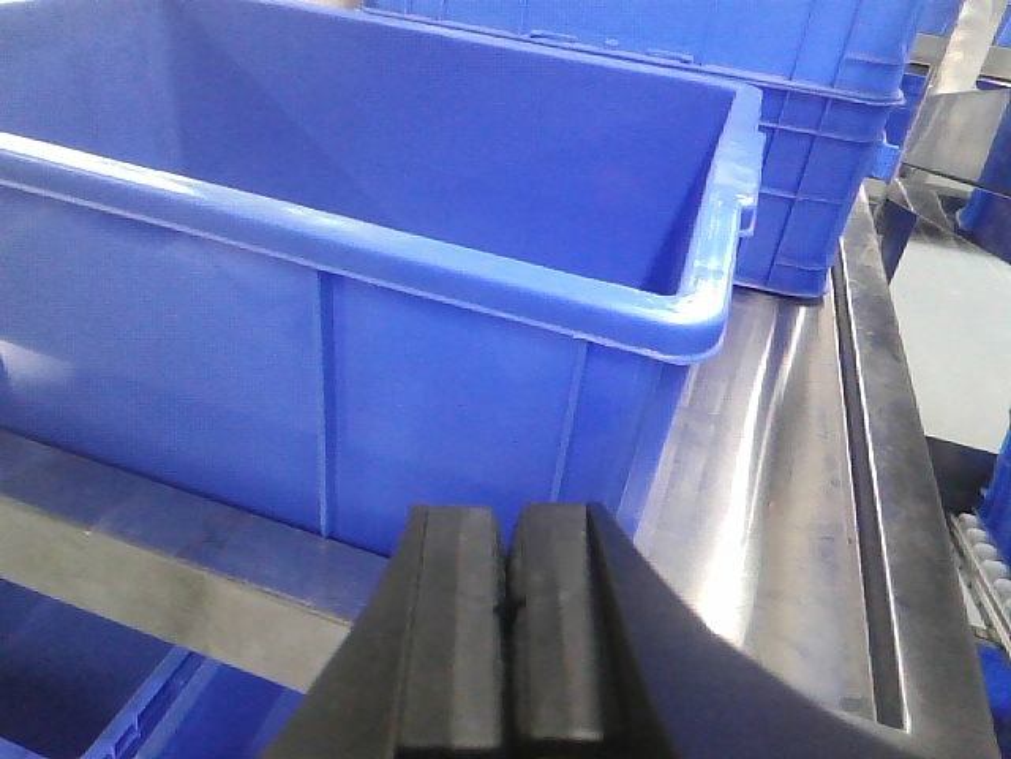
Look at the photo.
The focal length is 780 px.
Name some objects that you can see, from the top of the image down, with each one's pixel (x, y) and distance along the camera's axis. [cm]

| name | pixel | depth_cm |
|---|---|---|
| blue plastic bin | [830, 73] | 56.4 |
| blue plastic crate | [820, 149] | 59.3 |
| blue plastic bin | [334, 272] | 27.7 |
| blue plastic bin | [995, 508] | 100.4 |

